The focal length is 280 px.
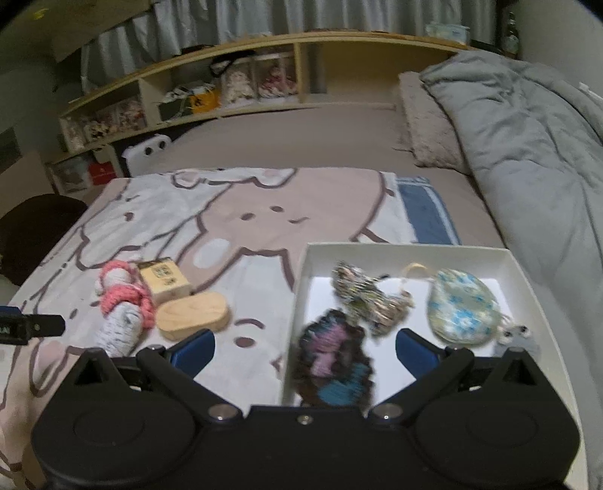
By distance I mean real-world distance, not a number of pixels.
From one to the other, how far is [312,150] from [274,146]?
105 mm

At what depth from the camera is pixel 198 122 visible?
1.037m

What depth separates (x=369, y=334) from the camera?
0.281 metres

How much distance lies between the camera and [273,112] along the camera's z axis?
3.103 feet

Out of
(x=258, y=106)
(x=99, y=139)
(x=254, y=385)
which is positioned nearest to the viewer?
(x=254, y=385)

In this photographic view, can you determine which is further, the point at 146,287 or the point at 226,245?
the point at 226,245

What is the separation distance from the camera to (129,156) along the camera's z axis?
35.31 inches

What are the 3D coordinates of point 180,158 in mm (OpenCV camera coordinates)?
(-365, -295, 707)

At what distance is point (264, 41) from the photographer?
76.1cm

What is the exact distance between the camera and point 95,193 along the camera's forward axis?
119.3 centimetres

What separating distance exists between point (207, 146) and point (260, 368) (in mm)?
703

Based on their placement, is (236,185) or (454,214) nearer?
(454,214)

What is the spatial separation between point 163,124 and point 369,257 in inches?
45.44

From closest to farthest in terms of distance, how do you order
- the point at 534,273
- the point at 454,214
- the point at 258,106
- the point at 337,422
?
the point at 337,422 → the point at 534,273 → the point at 454,214 → the point at 258,106

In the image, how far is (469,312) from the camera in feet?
0.839

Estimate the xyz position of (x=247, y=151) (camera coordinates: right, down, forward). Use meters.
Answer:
(-0.159, -0.291, 0.689)

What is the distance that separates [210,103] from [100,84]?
0.929m

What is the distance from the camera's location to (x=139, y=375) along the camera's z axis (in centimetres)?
7.6

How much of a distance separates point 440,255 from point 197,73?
1.351 m

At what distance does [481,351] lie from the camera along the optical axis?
248 millimetres

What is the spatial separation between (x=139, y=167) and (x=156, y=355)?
1154 mm

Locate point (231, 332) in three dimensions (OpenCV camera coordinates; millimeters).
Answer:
(-85, 79, 300)

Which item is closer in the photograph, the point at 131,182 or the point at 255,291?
the point at 255,291
